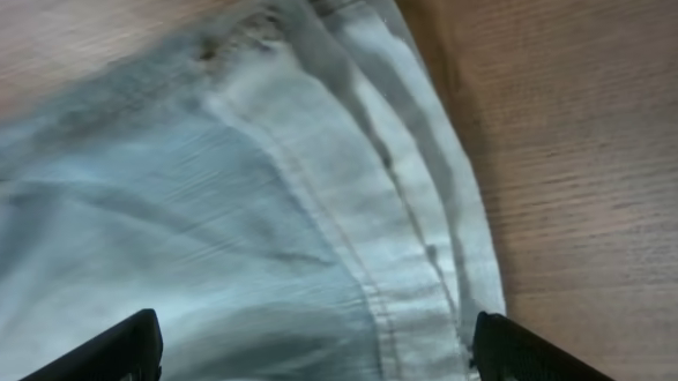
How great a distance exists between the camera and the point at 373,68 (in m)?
0.13

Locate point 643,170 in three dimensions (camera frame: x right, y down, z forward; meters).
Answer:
(0.111, -0.007, 0.139)

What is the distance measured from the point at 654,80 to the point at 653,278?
0.09 metres

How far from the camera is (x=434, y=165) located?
0.479 ft

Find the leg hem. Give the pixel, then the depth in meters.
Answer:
(423, 226), 0.157 meters

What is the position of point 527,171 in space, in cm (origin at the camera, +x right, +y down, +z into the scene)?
(7.2, -0.7, 14.5)

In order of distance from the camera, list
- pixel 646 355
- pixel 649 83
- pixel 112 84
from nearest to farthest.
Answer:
pixel 649 83, pixel 112 84, pixel 646 355

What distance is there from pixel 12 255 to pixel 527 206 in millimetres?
259

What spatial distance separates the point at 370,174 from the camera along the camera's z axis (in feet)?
0.49

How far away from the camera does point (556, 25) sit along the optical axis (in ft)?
0.40

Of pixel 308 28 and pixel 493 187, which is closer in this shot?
pixel 308 28

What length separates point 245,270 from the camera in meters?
0.18

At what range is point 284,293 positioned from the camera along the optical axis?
7.27 inches

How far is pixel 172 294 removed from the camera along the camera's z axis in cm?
19.5

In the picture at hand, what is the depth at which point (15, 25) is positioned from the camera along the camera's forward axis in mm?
140

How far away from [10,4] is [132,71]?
1.94 inches

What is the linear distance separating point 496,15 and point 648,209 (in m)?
0.10

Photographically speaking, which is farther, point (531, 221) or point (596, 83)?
point (531, 221)
